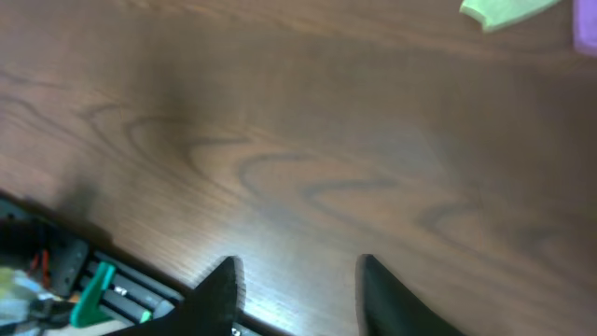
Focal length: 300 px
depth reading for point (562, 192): 12.1 inches.
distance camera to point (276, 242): 14.3 inches.
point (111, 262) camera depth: 15.3 inches.
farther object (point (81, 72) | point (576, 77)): Point (81, 72).
